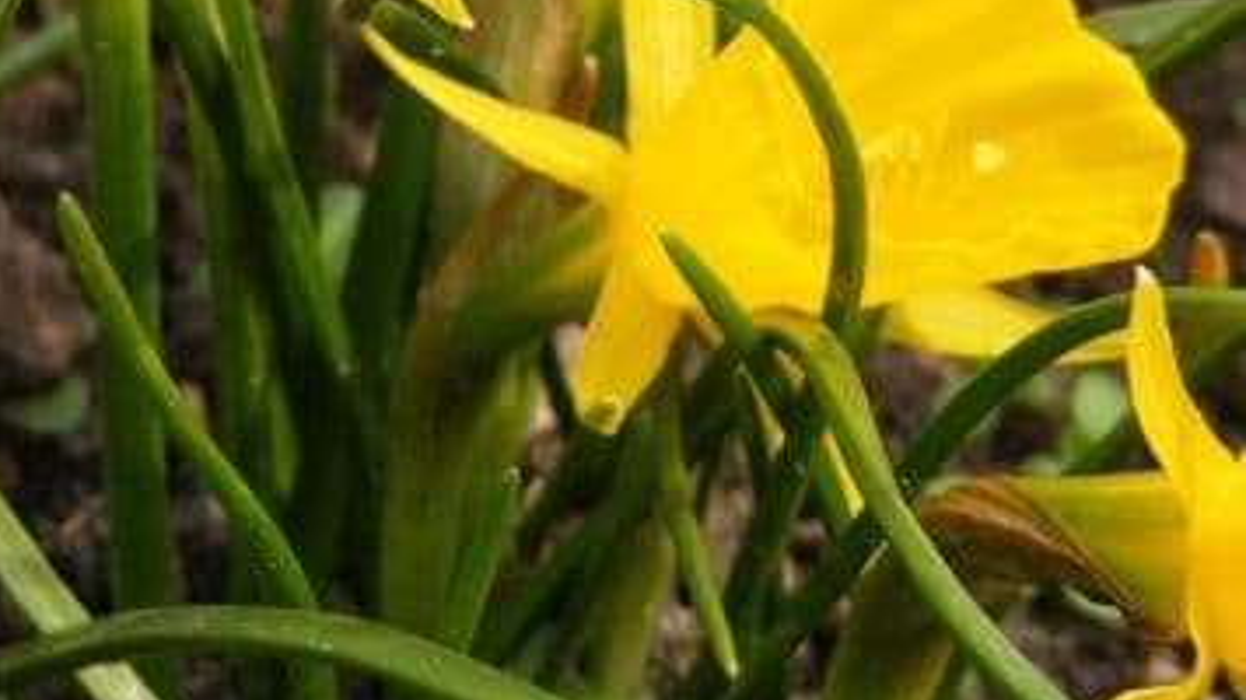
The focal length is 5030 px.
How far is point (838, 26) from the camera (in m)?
0.292
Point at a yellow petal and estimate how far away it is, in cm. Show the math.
Position in the image: (922, 120)
Edges: (635, 162), (1146, 92)
Size in the image = sqrt((1146 - 635)**2 + (162 - 92)**2) = 516 px
Real size ~ 3.0 cm
Depth = focal length * real size / size in the image = 5030 * 3.0 / 516 = 29.2 cm
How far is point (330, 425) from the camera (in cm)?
32.9
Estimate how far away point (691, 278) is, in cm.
28.4
